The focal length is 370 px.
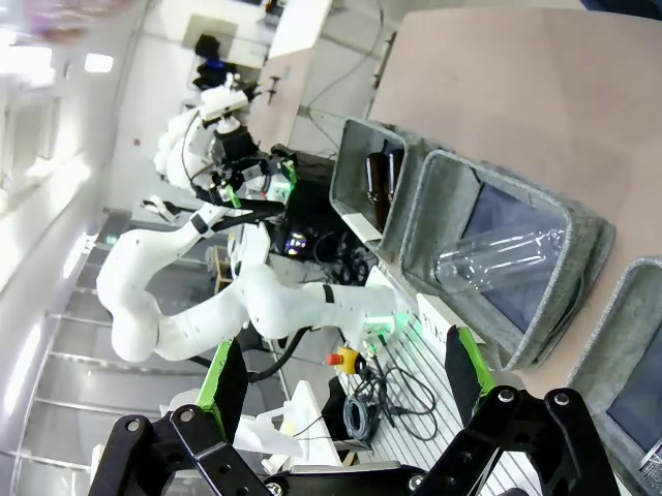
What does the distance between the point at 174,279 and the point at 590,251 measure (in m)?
4.712

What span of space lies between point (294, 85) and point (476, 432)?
1.943 m

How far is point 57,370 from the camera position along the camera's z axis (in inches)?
93.62

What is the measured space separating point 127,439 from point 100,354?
335.5cm

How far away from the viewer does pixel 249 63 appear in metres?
4.807

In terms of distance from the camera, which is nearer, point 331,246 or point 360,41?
point 360,41

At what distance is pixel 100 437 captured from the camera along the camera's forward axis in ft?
7.066

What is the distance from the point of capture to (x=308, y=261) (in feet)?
8.228

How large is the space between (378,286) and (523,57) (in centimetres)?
68.6

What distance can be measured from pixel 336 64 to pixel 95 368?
114.07 inches

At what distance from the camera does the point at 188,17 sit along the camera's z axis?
4189 millimetres

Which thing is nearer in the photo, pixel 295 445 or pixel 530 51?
pixel 530 51

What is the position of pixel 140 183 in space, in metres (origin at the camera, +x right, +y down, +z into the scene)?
(-2.813, -1.046, 5.019)

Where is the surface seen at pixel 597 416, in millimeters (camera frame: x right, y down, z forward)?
(311, 190, 334)

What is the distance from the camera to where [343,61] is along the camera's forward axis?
1.794 meters

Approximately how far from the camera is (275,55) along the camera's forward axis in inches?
87.65

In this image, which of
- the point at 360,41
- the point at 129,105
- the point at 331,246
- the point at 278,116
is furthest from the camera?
the point at 129,105

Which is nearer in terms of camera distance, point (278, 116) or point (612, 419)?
point (612, 419)

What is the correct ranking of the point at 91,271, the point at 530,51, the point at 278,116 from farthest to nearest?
the point at 91,271 > the point at 278,116 > the point at 530,51

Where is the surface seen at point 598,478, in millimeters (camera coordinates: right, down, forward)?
(63, 53, 61)

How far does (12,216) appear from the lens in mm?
2024

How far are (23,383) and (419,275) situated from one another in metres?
2.944

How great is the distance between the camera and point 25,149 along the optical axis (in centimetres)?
205.7
